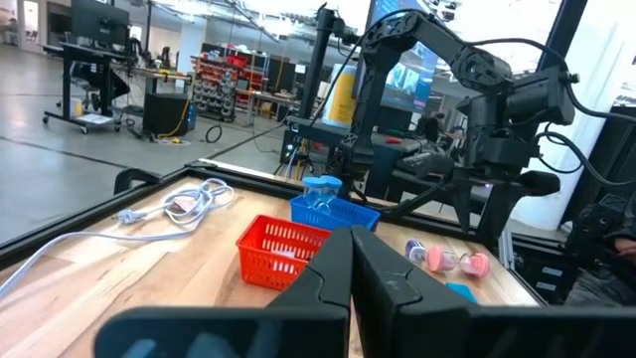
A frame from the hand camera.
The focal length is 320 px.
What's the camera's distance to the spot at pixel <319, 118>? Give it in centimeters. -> 120.1 centimeters.
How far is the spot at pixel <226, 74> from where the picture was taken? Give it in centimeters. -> 491.1 centimeters.
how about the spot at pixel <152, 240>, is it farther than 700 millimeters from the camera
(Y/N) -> N.
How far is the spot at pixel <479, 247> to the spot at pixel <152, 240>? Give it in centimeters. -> 66.2 centimeters.
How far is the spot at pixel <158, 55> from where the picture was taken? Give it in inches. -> 193.0 inches.
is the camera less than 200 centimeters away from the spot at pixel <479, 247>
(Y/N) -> Y.
